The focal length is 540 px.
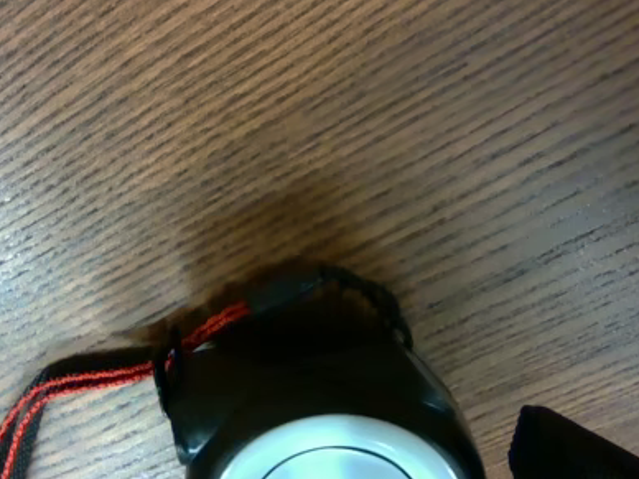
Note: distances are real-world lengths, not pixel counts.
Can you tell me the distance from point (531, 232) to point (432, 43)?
0.146 feet

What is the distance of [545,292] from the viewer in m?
0.122

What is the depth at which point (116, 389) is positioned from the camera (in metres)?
0.121

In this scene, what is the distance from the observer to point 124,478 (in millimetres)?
130

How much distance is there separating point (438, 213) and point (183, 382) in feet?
0.201

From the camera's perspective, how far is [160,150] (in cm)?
10.3

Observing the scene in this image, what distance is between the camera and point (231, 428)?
0.088m

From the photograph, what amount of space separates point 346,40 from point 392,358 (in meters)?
0.059

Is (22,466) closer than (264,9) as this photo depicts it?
No

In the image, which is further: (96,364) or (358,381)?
(96,364)

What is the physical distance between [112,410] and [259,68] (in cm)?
8.6

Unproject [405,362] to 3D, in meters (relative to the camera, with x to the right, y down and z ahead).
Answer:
(0.015, 0.022, 0.097)

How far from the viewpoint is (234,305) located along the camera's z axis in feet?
0.376

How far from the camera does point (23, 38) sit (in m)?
0.094

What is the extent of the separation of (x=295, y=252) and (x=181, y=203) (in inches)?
1.02

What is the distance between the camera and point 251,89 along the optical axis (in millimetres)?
101

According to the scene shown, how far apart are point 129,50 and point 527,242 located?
3.51 inches

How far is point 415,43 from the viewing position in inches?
3.99

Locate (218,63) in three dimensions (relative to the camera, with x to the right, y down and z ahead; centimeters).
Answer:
(-1.9, -3.3, 9.9)

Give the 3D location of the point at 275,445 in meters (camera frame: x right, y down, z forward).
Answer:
(-0.007, 0.033, 0.086)

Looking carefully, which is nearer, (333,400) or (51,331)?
(333,400)
